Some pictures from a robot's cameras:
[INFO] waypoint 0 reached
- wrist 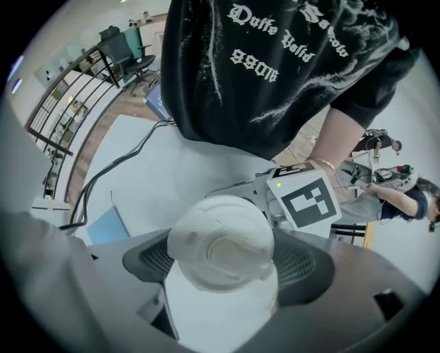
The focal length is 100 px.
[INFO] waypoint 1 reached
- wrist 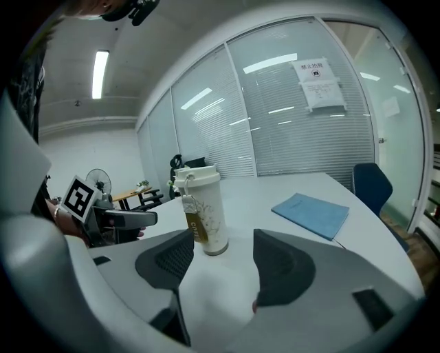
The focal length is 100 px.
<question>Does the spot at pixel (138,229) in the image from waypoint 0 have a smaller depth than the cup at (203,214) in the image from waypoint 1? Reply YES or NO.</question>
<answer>NO</answer>
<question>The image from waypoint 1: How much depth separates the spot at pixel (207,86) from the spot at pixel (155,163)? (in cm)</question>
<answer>116.8 centimeters</answer>
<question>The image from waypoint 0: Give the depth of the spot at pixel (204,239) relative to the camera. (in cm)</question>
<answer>8.2 centimeters</answer>
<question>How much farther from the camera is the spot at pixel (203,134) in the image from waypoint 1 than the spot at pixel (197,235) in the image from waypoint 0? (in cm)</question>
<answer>112.4 centimeters</answer>
